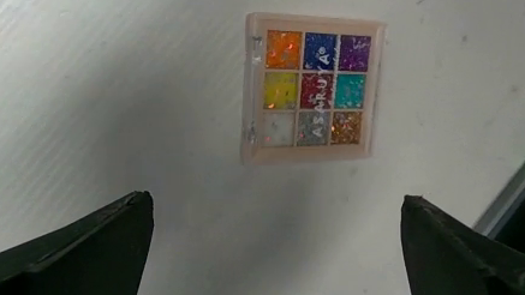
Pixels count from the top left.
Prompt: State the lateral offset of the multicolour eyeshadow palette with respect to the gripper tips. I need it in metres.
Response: right by 0.014 m

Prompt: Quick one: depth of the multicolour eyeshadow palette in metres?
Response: around 0.235 m

